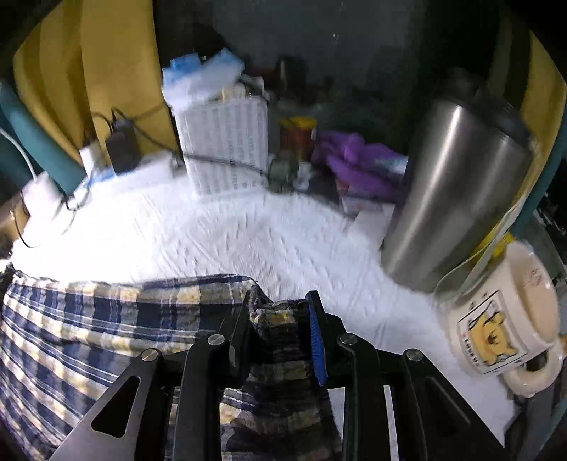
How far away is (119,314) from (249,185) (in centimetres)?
19.1

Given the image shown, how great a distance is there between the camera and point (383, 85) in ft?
0.885

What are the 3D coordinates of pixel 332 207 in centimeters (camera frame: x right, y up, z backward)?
(5.7, 3.9, -23.5)

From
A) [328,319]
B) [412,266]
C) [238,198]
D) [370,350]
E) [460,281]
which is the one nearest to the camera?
[370,350]

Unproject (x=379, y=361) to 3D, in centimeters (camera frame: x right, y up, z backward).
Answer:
(3.7, -4.4, -6.7)

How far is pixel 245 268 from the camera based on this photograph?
0.184 m

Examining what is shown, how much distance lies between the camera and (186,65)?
0.493 ft

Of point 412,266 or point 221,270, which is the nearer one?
point 412,266

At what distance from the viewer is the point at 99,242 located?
198 mm

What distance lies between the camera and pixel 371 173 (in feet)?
0.654

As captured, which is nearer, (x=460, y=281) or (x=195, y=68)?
(x=460, y=281)

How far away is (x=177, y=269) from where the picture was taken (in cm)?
18.1

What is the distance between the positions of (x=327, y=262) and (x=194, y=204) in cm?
16.7

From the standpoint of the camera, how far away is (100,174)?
0.856 feet

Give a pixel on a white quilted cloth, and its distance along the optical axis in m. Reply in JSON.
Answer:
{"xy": [220, 241], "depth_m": 0.204}

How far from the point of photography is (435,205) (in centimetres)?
11.3

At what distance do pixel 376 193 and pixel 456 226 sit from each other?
0.392 feet

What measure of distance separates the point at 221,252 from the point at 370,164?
171mm
